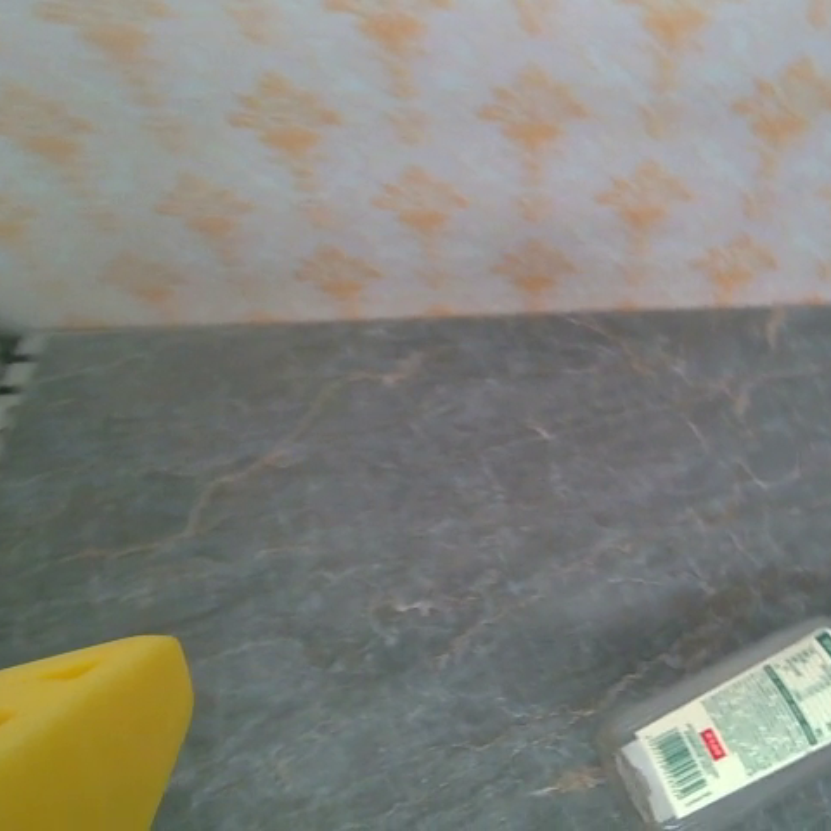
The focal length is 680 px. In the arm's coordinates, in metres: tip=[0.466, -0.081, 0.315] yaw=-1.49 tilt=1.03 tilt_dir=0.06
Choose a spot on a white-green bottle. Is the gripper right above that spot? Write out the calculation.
White-green bottle: pixel (769, 719)
Going straight down, the gripper lands at: (516, 805)
Offset right in the picture ≈ 0.112 m
Offset up in the picture ≈ 0.029 m
Picture right, in the arm's axes = (cos(yaw), sin(yaw)) = (cos(-1.49), sin(-1.49)) = (0.081, -0.997)
Picture up, in the arm's axes = (-sin(yaw), cos(yaw)) = (0.997, 0.081)
Move = offset right × picture right + offset up × picture up = 0.112 × (0.081, -0.997) + 0.029 × (0.997, 0.081) = (0.038, -0.109) m
New position = tip + move = (0.466, -0.081) + (0.038, -0.109) = (0.504, -0.190) m
Distance to move = √(0.038² + (-0.109)²) = 0.115 m
Lined up (within 0.02 m)? 0.115 ≥ 0.02, so no
